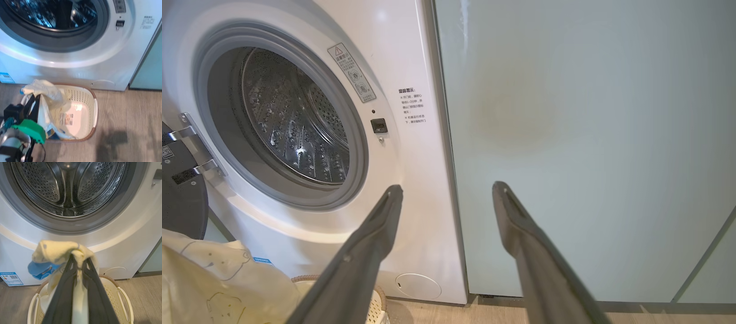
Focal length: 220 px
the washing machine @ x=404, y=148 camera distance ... 0.32 meters
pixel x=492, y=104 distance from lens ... 0.27 meters
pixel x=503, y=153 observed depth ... 0.30 meters
